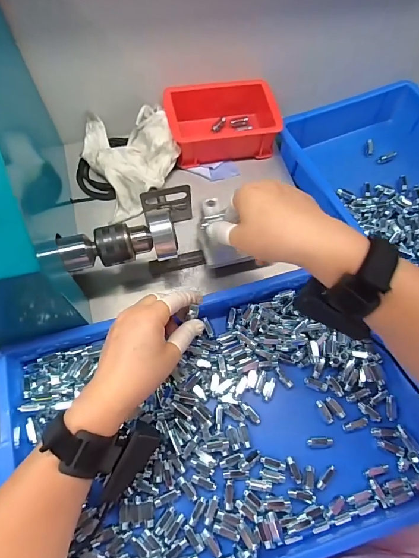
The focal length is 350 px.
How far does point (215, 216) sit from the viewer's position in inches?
15.76

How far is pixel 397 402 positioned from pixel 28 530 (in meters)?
0.374

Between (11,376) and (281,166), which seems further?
(281,166)

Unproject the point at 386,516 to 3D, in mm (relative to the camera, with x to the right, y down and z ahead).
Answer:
(179, 241, 327)

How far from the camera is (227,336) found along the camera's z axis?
425mm

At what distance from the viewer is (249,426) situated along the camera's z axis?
38.5cm

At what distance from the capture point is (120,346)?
31.0 cm

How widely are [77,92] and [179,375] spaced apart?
391 millimetres

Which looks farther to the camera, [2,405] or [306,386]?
[306,386]

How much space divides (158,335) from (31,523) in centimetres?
17.2

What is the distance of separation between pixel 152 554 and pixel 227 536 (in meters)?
0.074

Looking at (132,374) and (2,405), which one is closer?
(132,374)

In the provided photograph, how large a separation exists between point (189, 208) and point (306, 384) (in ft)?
0.867

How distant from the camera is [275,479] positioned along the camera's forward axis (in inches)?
13.86

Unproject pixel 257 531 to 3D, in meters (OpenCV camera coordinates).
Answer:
(0.047, 0.251, 0.326)

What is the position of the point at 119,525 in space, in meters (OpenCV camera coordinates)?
(-0.090, 0.246, 0.337)

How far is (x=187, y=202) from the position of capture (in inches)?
17.87

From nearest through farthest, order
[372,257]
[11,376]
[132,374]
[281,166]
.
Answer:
[372,257], [132,374], [11,376], [281,166]

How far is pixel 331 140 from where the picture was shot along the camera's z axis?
0.589 metres

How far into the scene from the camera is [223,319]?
17.34 inches

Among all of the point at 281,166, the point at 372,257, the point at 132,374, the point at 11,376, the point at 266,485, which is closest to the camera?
the point at 372,257

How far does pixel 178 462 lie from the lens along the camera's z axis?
0.359 meters

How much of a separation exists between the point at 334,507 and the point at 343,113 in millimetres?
546
